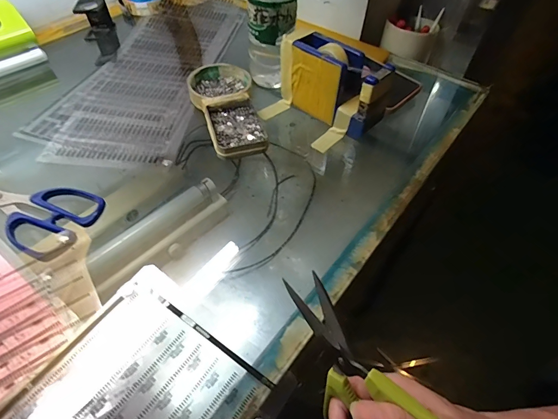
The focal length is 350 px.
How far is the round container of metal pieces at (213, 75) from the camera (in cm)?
46.5
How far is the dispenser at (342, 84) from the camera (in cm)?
42.3
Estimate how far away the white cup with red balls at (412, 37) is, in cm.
57.0
